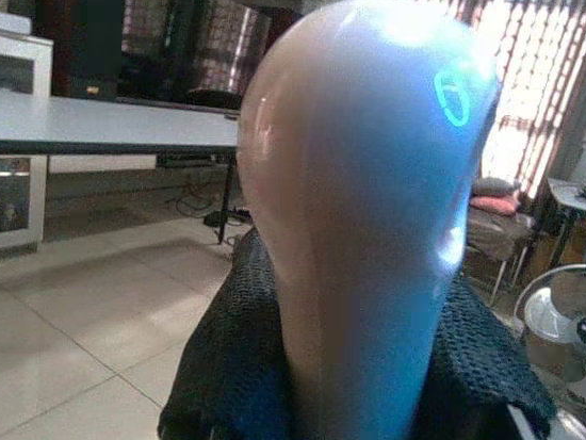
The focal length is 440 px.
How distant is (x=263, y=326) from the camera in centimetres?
6.2

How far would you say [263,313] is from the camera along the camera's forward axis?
6.3 centimetres

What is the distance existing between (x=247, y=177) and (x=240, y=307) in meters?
0.02

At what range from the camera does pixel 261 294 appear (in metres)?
0.07

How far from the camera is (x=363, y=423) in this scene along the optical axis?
58mm

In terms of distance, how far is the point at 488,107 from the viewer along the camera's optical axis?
0.06 m

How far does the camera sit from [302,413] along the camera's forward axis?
6.1 cm

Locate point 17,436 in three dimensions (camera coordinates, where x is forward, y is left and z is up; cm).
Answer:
(95.0, 59.1, -46.5)

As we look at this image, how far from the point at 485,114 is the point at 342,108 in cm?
2.2

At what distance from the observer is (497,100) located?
0.06 metres

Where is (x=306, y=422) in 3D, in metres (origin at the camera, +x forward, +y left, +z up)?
(0.061, -0.002, -0.028)

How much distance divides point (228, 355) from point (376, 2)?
5.1 centimetres

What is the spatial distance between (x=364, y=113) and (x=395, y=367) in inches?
1.24

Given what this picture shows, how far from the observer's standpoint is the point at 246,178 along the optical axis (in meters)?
0.06

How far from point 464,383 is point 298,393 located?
0.86 inches

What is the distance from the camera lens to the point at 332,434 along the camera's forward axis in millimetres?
60

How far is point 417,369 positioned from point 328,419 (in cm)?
1.4

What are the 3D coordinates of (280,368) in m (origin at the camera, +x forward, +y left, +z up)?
(0.061, 0.002, -0.021)
